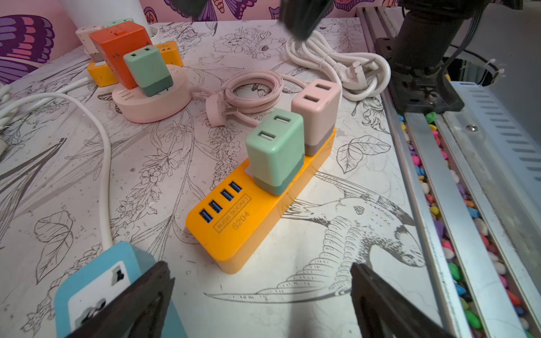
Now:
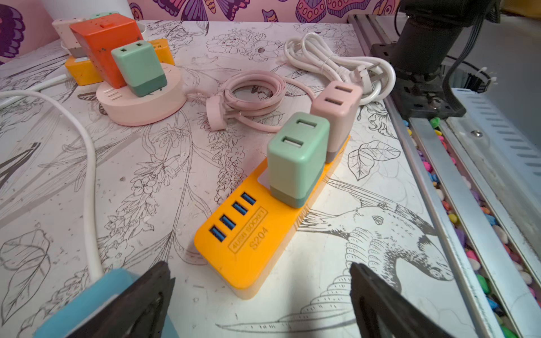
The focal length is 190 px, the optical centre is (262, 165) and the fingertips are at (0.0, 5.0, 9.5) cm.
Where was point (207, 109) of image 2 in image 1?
[206, 107]
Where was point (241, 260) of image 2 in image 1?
[223, 238]
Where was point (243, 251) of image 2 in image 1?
[226, 231]
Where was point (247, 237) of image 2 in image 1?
[231, 219]
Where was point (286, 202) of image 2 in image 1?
[267, 190]
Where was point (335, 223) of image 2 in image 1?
[317, 212]
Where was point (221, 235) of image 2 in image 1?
[209, 217]
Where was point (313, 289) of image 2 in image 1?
[290, 268]
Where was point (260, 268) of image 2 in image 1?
[239, 245]
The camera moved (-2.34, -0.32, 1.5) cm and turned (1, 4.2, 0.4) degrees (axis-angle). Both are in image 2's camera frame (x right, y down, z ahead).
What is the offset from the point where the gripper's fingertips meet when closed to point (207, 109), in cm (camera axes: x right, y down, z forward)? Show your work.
Match in image 1: (206, 107)
Lens distortion: small
Without the rotation = (206, 107) rotated by (-1, -4.2, -0.4) degrees = (190, 110)
Disparity in x = 190 - 207 = -17 px
Pixels from centre = 190 - 262 = -72 px
Depth = (focal length · move right - pixels from centre · move ahead) / disparity = (190 · (-2.34) - (-72) · 1.5) / (-17) = (-444.6 - (-108)) / (-17) = -336.6 / (-17) = 19.8 cm
Right of the camera ≈ -5.7 cm
Down from the camera ≈ -5.4 cm
Offset = (right, down, depth) - fingertips = (-5.7, -5.4, 19.8) - (0.0, 5.0, 9.5) = (-5.7, -10.4, 10.3) cm
Is that point where the fingertips would close? no
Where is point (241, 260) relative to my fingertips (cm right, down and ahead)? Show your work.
Match in image 1: (223, 238)
Lens distortion: small
Without the rotation = (223, 238) rotated by (-1, -4.2, -0.4) degrees = (208, 244)
Disparity in x = 208 - 241 = -33 px
Pixels from centre = 208 - 262 = -54 px
Depth = (focal length · move right - pixels from centre · move ahead) / disparity = (190 · (-2.34) - (-54) · 1.5) / (-33) = (-444.6 - (-81)) / (-33) = -363.6 / (-33) = 11.0 cm
Right of the camera ≈ -1.2 cm
Down from the camera ≈ 5.2 cm
Offset = (right, down, depth) - fingertips = (-1.2, 5.2, 11.0) - (0.0, 5.0, 9.5) = (-1.2, 0.2, 1.5) cm
Is that point where the fingertips would close? maybe
